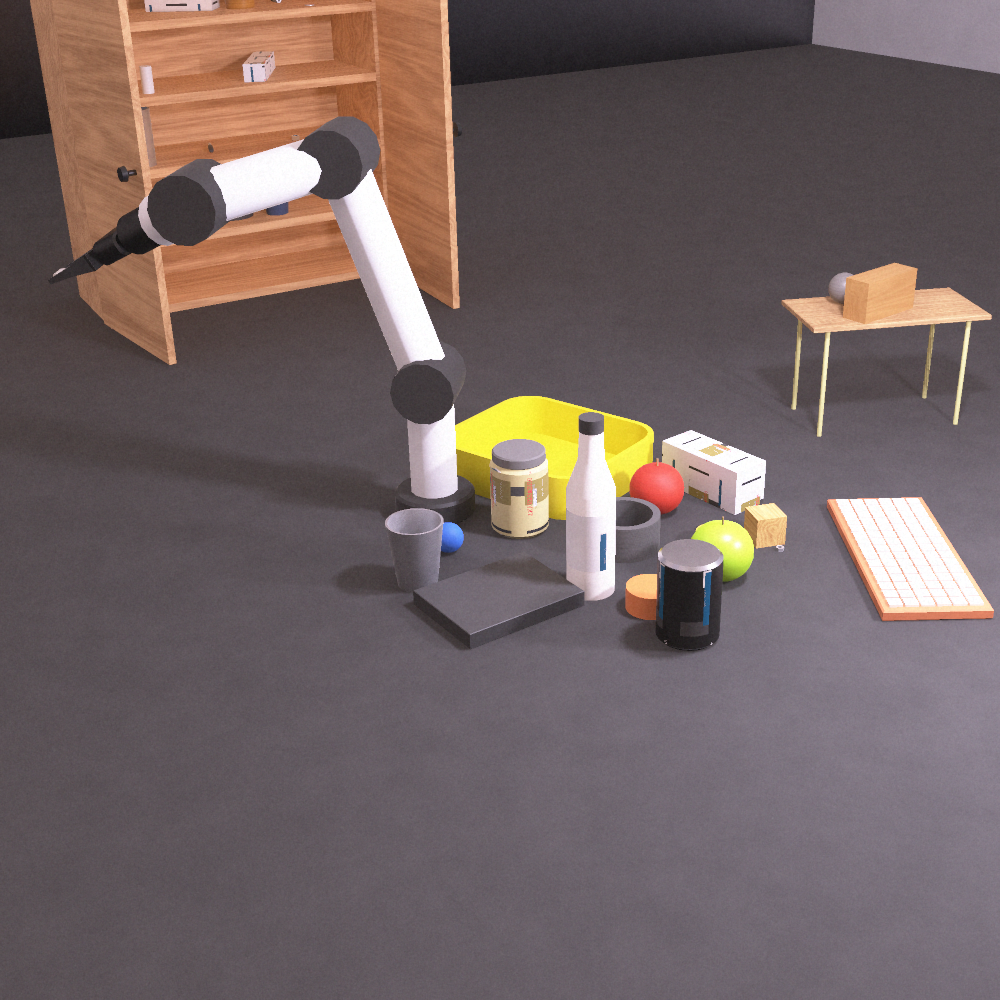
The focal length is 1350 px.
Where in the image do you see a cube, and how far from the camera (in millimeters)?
(765, 525), 1748 millimeters

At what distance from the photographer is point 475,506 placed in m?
1.891

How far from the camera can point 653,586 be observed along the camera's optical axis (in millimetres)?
1619

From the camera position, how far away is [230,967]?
112.7 cm

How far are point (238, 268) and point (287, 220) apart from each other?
8.64 inches

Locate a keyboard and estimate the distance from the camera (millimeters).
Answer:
[907,560], 1686 millimeters

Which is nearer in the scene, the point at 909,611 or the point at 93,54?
the point at 909,611

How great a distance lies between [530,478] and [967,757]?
0.655m

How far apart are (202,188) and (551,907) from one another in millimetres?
908

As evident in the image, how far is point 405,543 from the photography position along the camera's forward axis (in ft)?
5.379

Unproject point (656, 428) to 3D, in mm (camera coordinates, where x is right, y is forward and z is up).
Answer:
(246, 2122, 113)

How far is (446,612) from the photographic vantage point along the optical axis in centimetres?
159.4

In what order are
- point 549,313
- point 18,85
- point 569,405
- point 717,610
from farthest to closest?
point 18,85 → point 549,313 → point 569,405 → point 717,610

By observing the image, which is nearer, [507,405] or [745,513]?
[745,513]

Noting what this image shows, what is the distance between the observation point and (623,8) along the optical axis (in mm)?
5333

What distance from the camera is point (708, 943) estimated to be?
1.138 meters

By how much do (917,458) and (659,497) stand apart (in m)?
0.448

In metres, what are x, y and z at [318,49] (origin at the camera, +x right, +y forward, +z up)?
(-0.388, 2.881, 0.963)

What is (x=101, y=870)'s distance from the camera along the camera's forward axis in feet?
4.061
